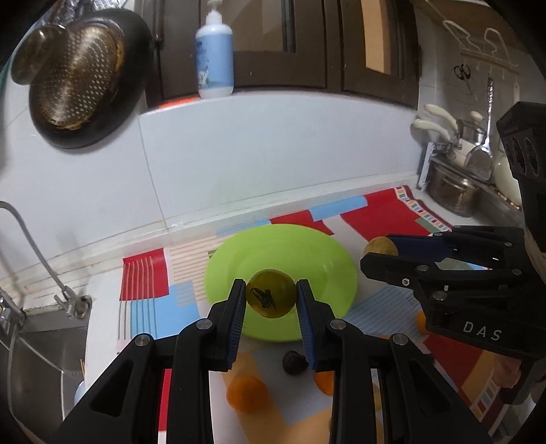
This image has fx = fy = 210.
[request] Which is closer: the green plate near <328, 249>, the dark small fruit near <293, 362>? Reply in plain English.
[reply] In the depth comparison of the green plate near <328, 249> and the dark small fruit near <293, 362>, the closer one is the dark small fruit.
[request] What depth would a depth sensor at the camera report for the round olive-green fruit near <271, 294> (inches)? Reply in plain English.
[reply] The round olive-green fruit near <271, 294> lies at roughly 4.1 inches from the camera.
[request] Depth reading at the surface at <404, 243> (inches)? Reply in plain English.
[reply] In camera coordinates, the surface at <404, 243> has a depth of 5.1 inches.
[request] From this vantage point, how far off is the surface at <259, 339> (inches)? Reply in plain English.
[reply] The depth of the surface at <259, 339> is 8.8 inches.
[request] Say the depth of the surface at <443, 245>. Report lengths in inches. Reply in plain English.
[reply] From the lens, the surface at <443, 245> is about 4.1 inches away.
